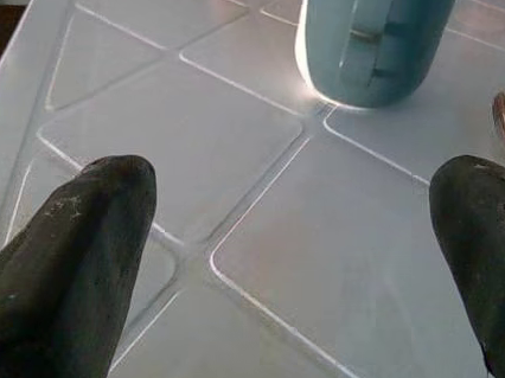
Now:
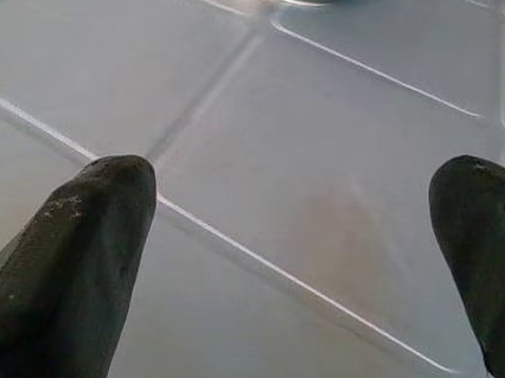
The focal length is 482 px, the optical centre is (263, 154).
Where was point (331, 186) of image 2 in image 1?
[362, 276]
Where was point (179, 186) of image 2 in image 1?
[232, 264]
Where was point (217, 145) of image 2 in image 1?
[267, 230]
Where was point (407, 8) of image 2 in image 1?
[444, 116]
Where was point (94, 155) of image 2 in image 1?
[165, 231]
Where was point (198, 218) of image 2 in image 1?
[247, 294]
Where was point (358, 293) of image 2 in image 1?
[379, 374]
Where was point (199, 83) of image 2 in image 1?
[255, 174]
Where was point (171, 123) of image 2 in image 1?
[229, 208]
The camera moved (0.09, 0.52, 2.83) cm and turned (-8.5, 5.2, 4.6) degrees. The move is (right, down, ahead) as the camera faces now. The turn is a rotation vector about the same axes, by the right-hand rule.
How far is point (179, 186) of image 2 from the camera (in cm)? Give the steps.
Same point in image 1: (232, 264)
Lens distortion: small
Corrected for the turn = (232, 264) rotated by (8.5, -5.2, -4.6) degrees = (195, 195)
Disparity in x = 195 - 179 = 16 px
Pixels from centre = 195 - 263 = -68 px
Depth = (focal length * move right - pixels from centre * move ahead) / disparity = (482 * 0.09 - (-68) * 2.83) / 16 = (43.38 - (-192.44)) / 16 = 235.82 / 16 = 14.7 cm
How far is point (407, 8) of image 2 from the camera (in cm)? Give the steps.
Same point in image 1: (444, 116)
Lens distortion: small
Corrected for the turn = (444, 116) rotated by (8.5, -5.2, -4.6) degrees = (393, 32)
Disparity in y = 32 - 8 = 24 px
Pixels from centre = 32 - 154 = -122 px
Depth = (focal length * move down - pixels from centre * move ahead) / disparity = (482 * 0.52 - (-122) * 2.83) / 24 = (250.64 - (-345.26)) / 24 = 595.9 / 24 = 24.8 cm
